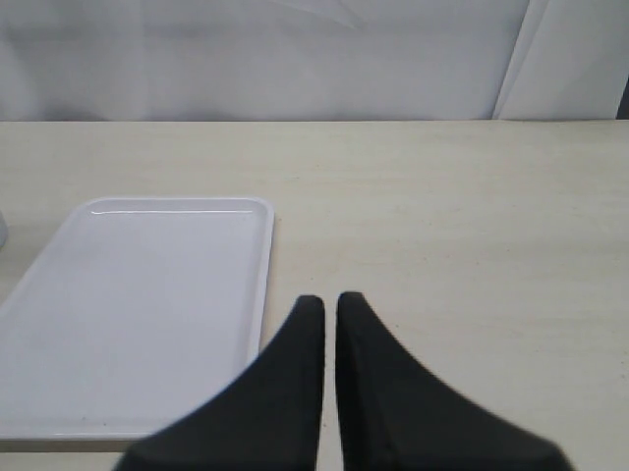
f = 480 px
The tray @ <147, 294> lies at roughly 38.3 cm from the camera.
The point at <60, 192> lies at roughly 51.4 cm from the camera.
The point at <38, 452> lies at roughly 27.8 cm from the camera.
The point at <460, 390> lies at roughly 31.0 cm from the camera.
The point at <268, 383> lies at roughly 7.4 cm from the camera.
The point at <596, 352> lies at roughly 33.6 cm from the camera.
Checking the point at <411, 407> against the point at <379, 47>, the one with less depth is the point at <411, 407>.
